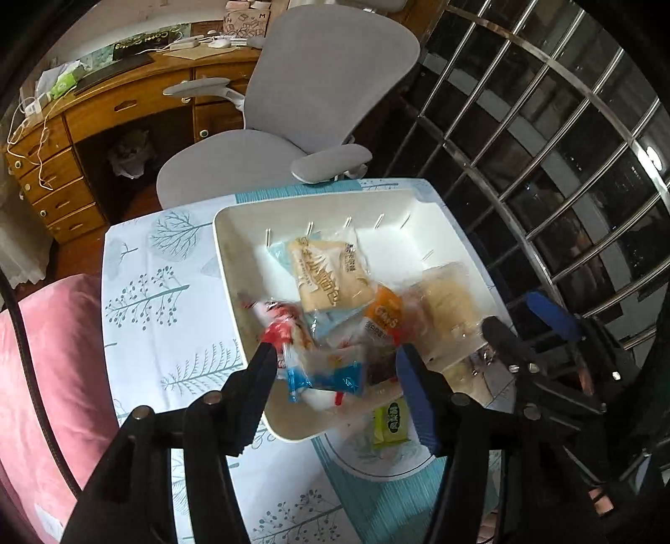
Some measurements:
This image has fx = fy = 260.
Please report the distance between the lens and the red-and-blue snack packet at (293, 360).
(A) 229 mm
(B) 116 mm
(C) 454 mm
A
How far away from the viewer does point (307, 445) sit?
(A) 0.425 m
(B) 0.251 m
B
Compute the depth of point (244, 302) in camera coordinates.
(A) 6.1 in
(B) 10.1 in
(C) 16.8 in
B
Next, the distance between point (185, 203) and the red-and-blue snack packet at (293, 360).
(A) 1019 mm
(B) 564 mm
B
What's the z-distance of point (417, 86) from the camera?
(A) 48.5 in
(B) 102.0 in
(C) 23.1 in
C
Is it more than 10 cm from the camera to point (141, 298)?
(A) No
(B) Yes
B
